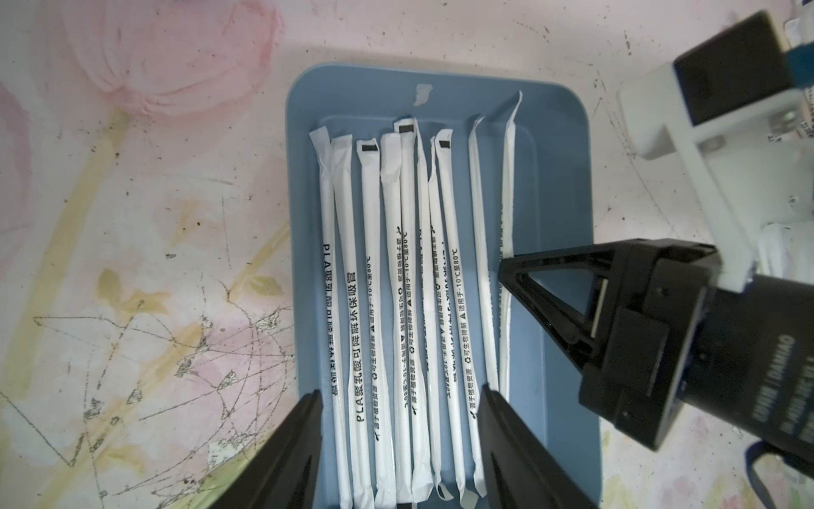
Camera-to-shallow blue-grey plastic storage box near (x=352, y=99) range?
It's 17.4 cm away.
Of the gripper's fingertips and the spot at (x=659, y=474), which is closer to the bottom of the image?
The spot at (x=659, y=474) is nearer the bottom of the image than the gripper's fingertips.
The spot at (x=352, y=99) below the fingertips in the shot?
No.
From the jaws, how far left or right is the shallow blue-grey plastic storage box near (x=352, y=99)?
Roughly 3.1 cm left.
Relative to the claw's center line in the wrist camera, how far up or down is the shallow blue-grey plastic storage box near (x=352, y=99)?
8.6 cm up in the wrist view.
